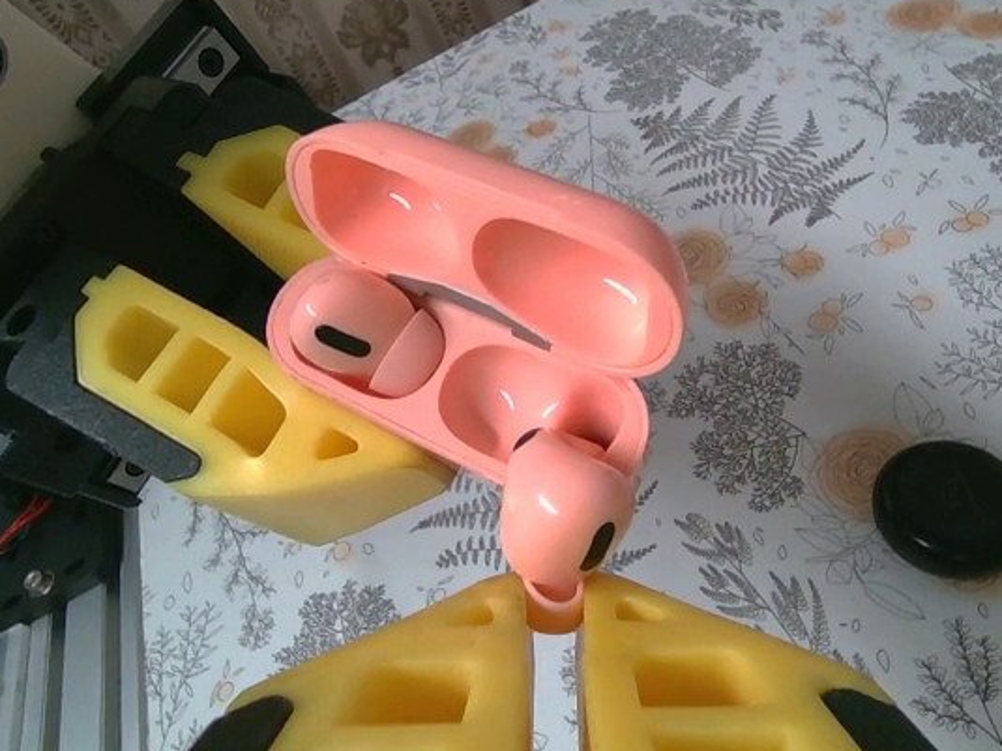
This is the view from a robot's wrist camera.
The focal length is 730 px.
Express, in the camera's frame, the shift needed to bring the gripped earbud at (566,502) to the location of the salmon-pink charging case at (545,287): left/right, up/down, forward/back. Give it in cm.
0.2 cm to the left, 2.5 cm up, 1.6 cm forward.
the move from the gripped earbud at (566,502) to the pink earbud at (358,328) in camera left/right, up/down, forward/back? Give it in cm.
2.9 cm to the left, 1.9 cm up, 2.3 cm forward.
